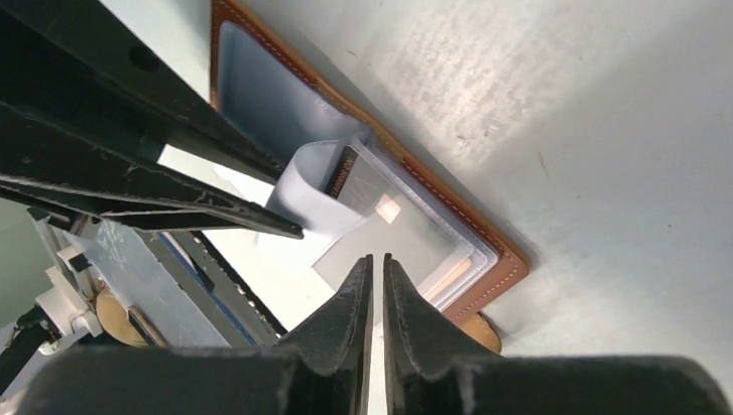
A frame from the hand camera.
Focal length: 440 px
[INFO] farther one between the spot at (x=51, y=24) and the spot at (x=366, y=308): the spot at (x=51, y=24)
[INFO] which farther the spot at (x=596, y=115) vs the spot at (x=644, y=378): the spot at (x=596, y=115)
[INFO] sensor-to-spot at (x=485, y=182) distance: 14.0 cm
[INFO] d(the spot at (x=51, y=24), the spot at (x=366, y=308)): 11.9 cm
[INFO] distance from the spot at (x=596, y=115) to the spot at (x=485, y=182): 4.1 cm
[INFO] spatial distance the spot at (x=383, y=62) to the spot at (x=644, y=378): 12.8 cm
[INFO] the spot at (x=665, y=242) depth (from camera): 11.1 cm
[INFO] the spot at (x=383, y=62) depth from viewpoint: 14.3 cm
